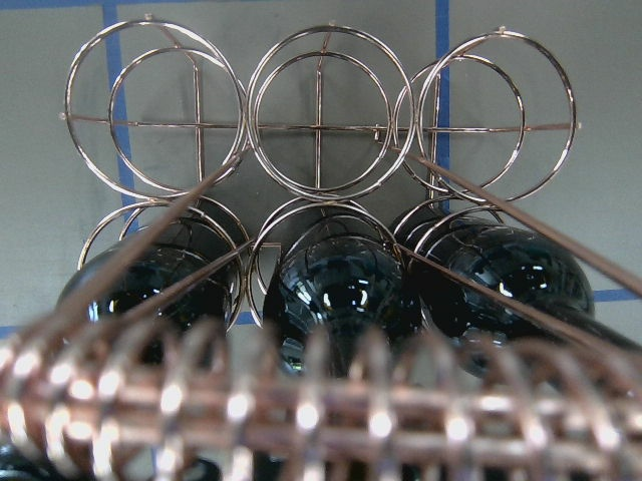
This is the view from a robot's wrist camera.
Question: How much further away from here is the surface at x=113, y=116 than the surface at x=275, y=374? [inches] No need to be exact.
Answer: Approx. 5 in

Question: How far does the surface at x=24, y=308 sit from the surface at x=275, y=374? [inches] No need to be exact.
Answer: Approx. 10 in

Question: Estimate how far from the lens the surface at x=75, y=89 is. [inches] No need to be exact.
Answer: Approx. 13 in

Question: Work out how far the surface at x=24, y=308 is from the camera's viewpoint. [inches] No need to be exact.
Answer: Approx. 14 in

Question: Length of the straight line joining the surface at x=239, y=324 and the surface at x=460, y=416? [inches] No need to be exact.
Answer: Approx. 11 in

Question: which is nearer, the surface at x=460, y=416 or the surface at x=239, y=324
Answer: The surface at x=460, y=416

